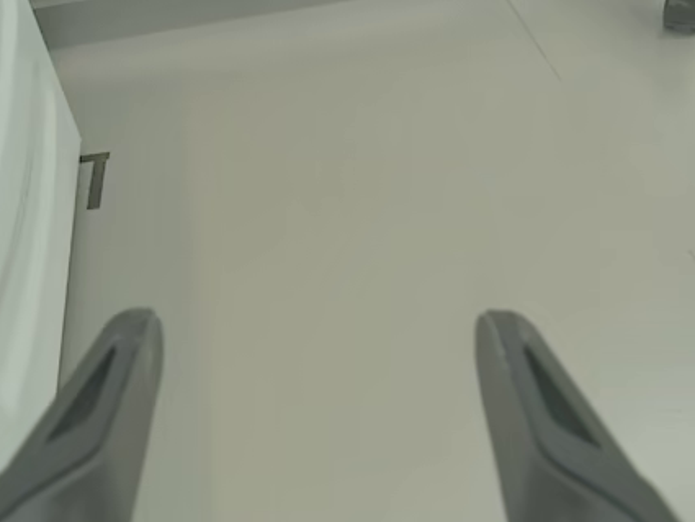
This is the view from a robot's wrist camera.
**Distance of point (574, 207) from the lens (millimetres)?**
643 millimetres.

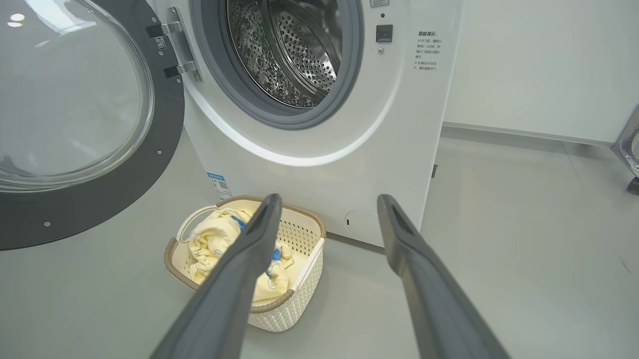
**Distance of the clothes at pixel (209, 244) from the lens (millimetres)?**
497 millimetres.

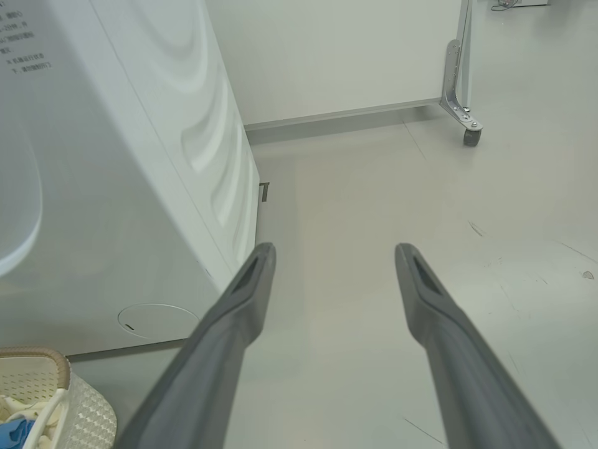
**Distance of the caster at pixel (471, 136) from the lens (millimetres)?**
805 millimetres.

